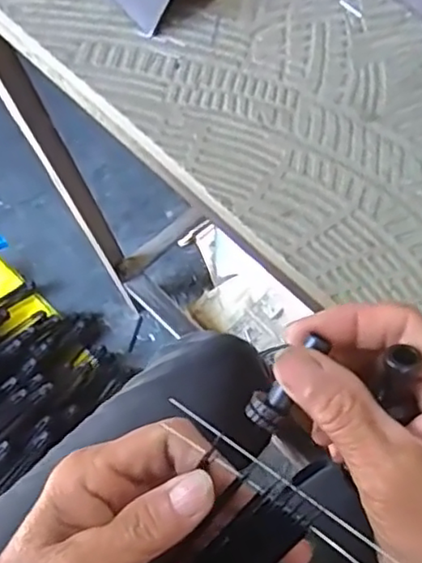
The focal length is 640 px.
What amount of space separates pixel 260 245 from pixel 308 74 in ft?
0.370

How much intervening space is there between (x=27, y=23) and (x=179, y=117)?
11.6 centimetres

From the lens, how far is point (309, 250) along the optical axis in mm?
332

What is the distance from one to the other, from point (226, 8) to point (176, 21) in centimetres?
3.1

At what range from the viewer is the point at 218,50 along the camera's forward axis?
39.3 cm

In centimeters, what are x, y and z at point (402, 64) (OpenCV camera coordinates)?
(11.3, -12.5, 37.9)

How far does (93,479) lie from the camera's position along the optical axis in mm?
235

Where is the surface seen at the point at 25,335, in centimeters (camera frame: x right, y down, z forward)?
(-32.4, 10.0, 116.7)

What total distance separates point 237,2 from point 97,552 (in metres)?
0.324

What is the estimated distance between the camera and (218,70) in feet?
1.265

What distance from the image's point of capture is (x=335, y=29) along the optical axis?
392mm

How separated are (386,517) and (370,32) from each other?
0.297m

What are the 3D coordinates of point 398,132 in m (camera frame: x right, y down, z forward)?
(0.106, -0.082, 0.360)

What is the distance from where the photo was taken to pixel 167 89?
1.253 ft

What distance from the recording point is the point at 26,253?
1.291m

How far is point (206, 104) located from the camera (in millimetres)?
377

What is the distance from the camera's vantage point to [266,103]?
0.374m
